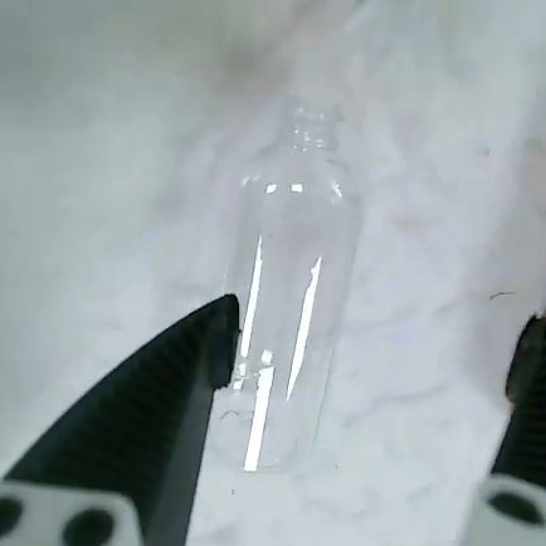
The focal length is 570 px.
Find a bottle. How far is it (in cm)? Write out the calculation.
Position in the image: (292, 258)
Endpoints: (275, 468), (303, 103)
Apparent size = sqrt((303 - 275)^2 + (468 - 103)^2) = 366 px
Actual size: about 14.2 cm
Depth = focal length * actual size / apparent size = 570 * 14.2 / 366 = 22.1 cm
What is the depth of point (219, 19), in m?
0.182
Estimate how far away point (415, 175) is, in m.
0.207
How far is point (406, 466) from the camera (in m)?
0.241
